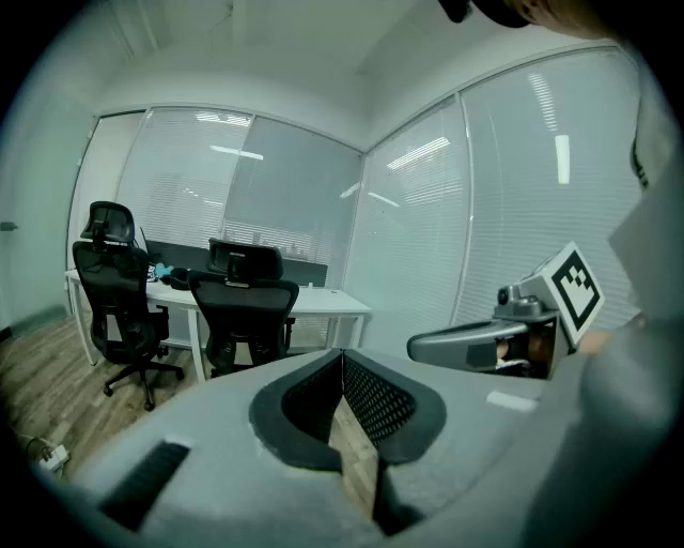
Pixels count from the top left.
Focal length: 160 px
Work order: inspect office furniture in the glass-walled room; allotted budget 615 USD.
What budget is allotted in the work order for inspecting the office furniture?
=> The allotted budget is 615 USD.
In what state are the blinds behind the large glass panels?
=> The blinds are lowered over the glass panels.
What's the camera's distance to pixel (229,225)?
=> 123.0 centimeters
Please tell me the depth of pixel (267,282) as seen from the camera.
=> 66.0 centimeters
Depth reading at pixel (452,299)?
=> 75.1 centimeters
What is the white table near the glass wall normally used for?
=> Working at, as a desk.
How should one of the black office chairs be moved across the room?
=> Roll it gently on its casters.
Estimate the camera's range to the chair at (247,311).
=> 72.3 centimeters
